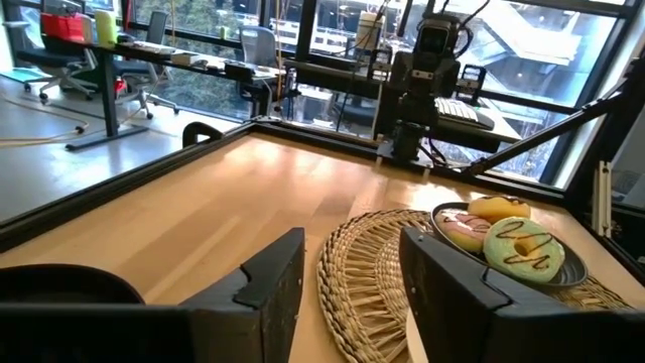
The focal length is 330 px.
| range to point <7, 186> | 203 centimetres |
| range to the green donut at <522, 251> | 39 centimetres |
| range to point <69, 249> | 32 centimetres |
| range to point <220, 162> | 59 centimetres |
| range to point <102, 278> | 18 centimetres |
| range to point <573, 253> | 42 centimetres |
